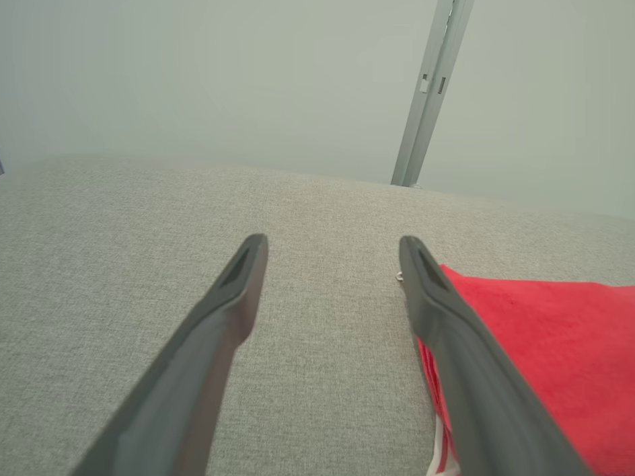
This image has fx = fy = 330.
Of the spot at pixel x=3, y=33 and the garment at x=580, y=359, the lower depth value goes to the garment at x=580, y=359.
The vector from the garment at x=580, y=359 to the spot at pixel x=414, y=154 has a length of 66 cm.
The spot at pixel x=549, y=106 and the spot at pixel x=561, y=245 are 53 cm apart.
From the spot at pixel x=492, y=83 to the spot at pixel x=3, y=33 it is 104 cm.
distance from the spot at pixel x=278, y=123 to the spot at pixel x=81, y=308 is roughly 61 cm
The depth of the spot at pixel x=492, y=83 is 71 cm.
